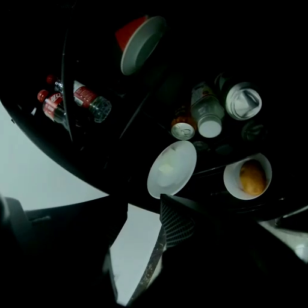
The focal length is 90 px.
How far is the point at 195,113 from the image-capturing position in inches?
6.41

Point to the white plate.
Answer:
[171,170]

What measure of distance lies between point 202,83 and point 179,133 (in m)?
0.147

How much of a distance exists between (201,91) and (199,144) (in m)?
0.123

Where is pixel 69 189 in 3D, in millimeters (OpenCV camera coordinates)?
(-404, 176, 316)

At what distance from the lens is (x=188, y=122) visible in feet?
0.602

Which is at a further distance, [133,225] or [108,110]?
[133,225]

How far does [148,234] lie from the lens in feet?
1.504

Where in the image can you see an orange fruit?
(253, 177)

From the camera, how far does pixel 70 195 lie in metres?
0.308

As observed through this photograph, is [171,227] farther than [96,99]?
No

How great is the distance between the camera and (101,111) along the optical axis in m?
0.181

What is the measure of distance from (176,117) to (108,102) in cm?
17.1

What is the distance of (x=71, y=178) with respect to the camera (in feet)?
1.100

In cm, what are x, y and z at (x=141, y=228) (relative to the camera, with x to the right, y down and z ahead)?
(-6.3, 44.7, 45.0)

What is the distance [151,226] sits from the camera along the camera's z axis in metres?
0.486

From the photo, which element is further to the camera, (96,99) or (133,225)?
(133,225)

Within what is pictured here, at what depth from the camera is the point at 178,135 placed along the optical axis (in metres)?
0.212

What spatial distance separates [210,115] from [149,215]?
59.4 cm
